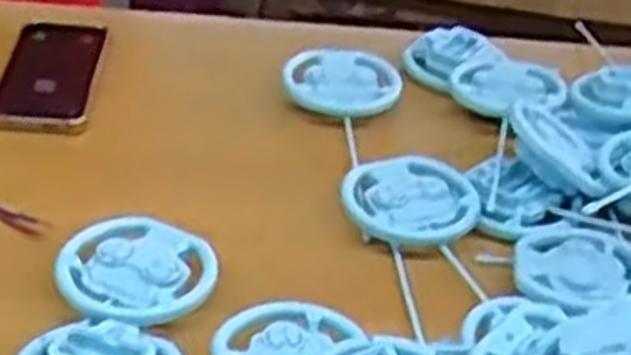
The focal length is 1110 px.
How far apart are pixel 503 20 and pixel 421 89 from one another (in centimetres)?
62.1

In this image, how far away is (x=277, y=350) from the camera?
2.326 feet

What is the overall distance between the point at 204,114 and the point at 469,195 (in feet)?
0.84

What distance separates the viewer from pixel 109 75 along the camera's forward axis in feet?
3.36

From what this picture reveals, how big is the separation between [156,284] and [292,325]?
10.1 centimetres

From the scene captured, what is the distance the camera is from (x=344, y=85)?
1.02 metres

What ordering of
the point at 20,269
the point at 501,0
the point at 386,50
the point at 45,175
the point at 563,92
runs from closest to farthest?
the point at 20,269, the point at 45,175, the point at 563,92, the point at 386,50, the point at 501,0

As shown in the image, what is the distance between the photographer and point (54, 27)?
108.3cm

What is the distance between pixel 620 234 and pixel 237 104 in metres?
0.36

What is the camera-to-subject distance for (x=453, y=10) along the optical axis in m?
1.62

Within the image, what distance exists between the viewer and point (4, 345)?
2.375ft

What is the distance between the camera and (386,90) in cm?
102.5

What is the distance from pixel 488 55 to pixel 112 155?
38.0cm

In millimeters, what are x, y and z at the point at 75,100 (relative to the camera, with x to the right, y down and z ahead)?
(-210, -67, 985)

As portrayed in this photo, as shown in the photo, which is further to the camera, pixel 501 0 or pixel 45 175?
pixel 501 0

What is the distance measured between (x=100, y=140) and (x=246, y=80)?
0.15m

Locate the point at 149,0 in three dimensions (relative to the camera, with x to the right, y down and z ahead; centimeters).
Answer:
(-42.5, -45.4, 286.8)

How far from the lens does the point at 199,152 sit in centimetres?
94.2

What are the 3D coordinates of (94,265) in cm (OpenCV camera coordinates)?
(-15.1, 6.1, 76.8)

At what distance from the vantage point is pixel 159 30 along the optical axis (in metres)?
1.10

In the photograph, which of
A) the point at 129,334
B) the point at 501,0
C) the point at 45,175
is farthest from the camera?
the point at 501,0

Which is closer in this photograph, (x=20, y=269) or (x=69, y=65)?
(x=20, y=269)

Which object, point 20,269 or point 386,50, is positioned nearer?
point 20,269
